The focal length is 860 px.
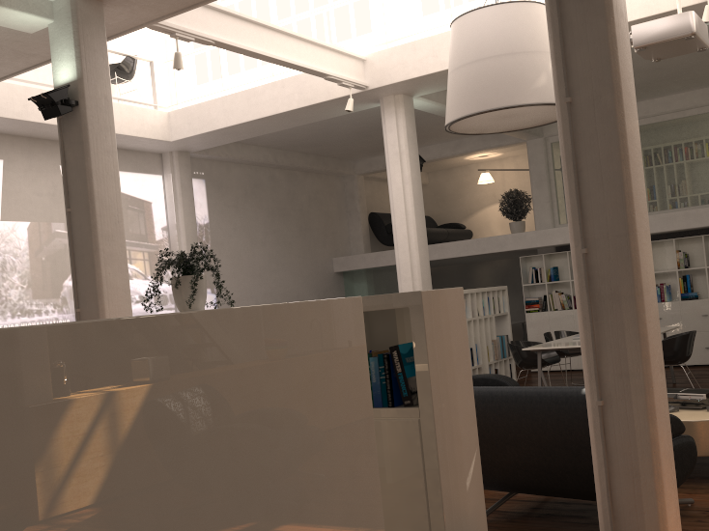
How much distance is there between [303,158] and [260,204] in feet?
5.59

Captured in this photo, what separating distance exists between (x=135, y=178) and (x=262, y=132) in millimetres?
2462

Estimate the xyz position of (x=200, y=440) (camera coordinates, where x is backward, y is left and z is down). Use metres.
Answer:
(-3.10, 0.57, 0.64)

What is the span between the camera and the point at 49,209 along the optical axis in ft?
44.7

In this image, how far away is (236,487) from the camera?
3.24m

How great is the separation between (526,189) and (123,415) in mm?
21098

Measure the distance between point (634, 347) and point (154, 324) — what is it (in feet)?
11.0

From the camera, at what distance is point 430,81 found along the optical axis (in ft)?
41.8

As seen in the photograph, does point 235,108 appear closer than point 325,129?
Yes

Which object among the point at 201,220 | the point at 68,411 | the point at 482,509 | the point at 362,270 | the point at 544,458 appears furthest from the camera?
the point at 362,270

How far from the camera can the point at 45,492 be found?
8.24ft

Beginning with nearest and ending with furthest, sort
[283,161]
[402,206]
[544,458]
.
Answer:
[544,458], [402,206], [283,161]

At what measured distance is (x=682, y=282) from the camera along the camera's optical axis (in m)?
16.9

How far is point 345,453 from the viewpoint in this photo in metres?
3.90

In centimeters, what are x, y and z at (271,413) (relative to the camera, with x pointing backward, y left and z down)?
(-348, 34, 61)

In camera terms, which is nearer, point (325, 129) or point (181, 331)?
point (181, 331)

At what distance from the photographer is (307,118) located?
562 inches

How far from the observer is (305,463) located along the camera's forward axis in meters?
3.64

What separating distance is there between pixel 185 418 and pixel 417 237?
10.4 meters

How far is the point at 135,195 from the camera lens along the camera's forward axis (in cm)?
1528

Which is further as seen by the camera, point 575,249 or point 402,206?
point 402,206

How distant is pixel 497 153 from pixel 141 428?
20249 millimetres

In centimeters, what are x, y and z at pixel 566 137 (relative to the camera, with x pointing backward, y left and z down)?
(-549, -133, -80)
